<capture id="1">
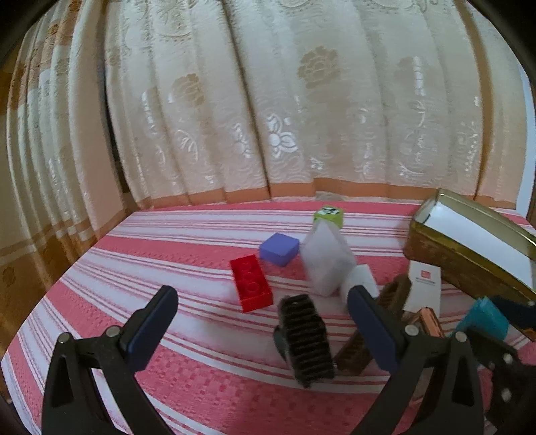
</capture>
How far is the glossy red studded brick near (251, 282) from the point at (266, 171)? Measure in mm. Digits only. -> 258
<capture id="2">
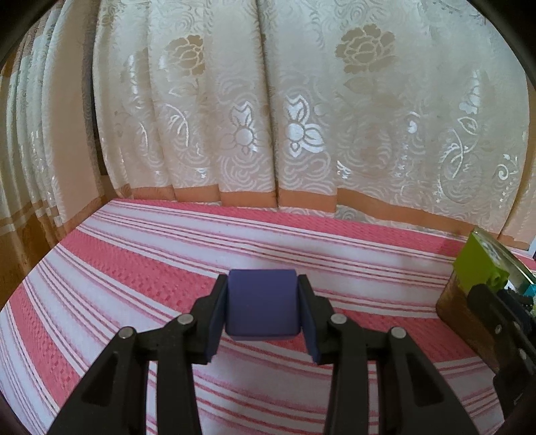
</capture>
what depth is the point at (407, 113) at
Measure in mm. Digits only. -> 185
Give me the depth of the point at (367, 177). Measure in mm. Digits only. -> 275
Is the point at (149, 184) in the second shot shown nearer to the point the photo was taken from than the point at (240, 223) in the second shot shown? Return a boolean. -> False
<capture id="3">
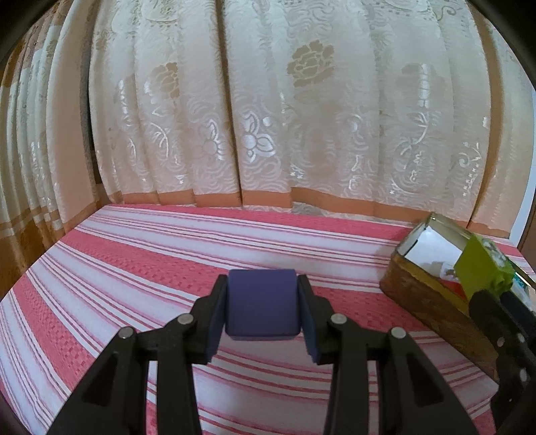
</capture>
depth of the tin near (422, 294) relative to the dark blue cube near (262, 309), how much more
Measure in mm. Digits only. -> 52
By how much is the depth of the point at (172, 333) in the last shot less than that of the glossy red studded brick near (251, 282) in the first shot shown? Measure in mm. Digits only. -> 133
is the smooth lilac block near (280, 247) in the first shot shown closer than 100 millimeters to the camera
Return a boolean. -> False
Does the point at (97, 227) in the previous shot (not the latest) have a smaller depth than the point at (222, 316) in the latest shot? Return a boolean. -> False
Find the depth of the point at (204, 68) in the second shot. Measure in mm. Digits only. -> 213
